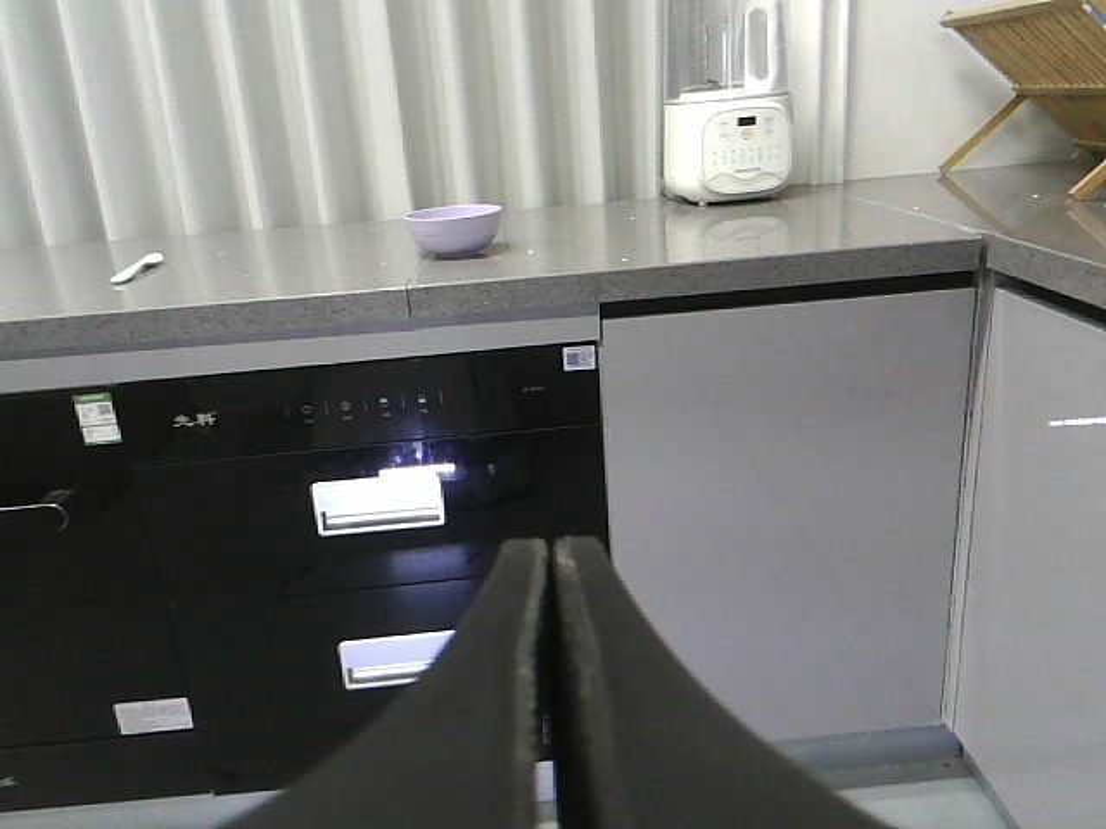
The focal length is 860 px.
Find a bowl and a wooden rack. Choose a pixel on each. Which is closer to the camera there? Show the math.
Bowl: pixel (455, 227), depth ~ 112.8 cm
Wooden rack: pixel (1037, 69), depth ~ 141.2 cm
Comparison: 112.8 < 141.2
Closer to the camera: bowl
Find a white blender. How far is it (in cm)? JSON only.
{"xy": [728, 106], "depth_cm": 138.8}
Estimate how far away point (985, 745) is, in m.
1.16
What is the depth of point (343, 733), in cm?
124.1
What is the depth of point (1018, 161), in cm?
163.5
